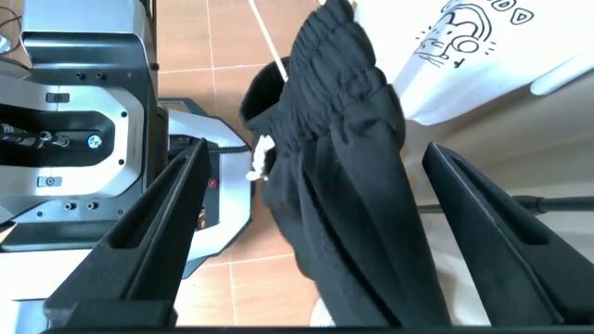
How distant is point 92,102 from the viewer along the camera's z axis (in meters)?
0.371

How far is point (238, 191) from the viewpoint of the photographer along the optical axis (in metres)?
0.997

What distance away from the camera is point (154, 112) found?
421 millimetres

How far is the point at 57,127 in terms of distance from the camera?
365 millimetres

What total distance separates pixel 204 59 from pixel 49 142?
104.6 centimetres

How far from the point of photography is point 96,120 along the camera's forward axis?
374mm

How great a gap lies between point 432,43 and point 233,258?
3.223 ft

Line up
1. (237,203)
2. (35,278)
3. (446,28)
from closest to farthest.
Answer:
(35,278) → (446,28) → (237,203)

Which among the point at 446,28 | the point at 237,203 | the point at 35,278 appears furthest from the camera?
the point at 237,203

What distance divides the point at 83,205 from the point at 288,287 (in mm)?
946

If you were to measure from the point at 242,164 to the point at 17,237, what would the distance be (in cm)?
69.9

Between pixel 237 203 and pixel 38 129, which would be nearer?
pixel 38 129

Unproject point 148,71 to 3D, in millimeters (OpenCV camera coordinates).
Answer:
(-199, -131, 406)

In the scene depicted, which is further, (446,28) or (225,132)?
(225,132)

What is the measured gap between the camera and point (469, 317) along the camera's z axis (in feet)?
3.457

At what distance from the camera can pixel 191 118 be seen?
3.381ft

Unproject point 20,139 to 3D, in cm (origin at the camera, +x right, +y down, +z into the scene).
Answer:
(-30.8, -3.2, 33.4)

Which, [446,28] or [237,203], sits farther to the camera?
[237,203]

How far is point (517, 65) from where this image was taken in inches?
26.64

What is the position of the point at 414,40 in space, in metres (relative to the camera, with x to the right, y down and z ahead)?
(0.296, -0.311, 0.721)

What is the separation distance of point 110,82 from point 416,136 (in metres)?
1.201

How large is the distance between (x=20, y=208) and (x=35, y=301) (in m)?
0.105

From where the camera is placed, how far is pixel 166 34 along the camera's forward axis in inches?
51.21
